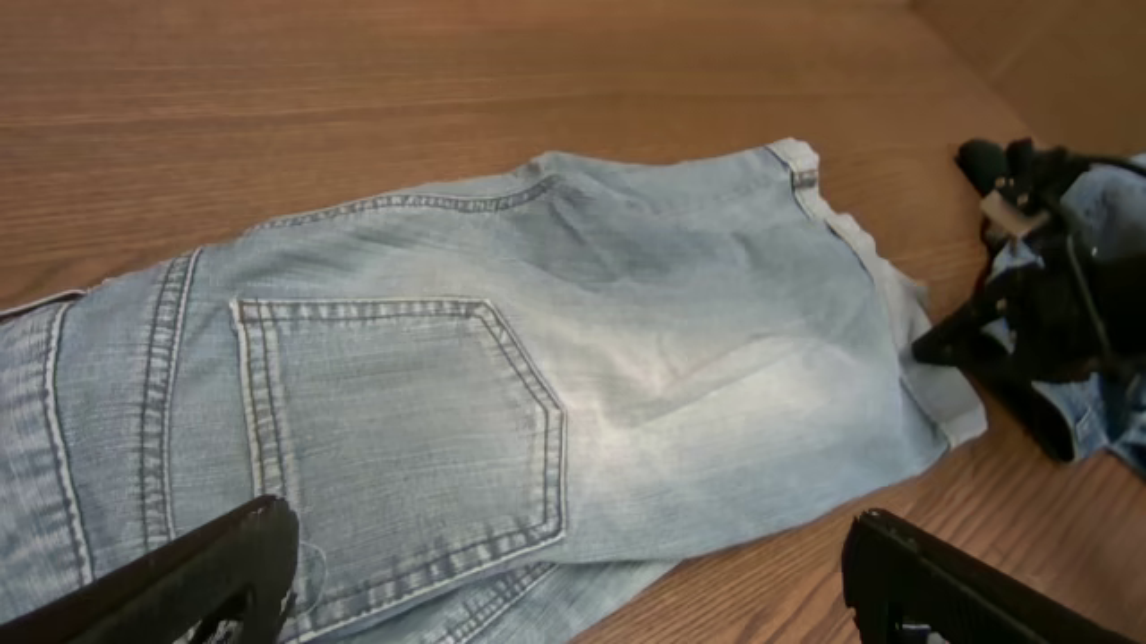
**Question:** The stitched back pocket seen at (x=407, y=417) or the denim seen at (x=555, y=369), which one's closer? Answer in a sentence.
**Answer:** Between the stitched back pocket seen at (x=407, y=417) and the denim seen at (x=555, y=369), the nearer to the camera turns out to be the stitched back pocket.

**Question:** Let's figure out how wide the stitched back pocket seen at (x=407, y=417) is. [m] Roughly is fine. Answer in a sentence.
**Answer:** The estimated width of the stitched back pocket seen at (x=407, y=417) is 0.13 m.

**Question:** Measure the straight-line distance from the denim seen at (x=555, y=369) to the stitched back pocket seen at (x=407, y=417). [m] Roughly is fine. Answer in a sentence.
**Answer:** The vector from the denim seen at (x=555, y=369) to the stitched back pocket seen at (x=407, y=417) has a length of 0.08 m.

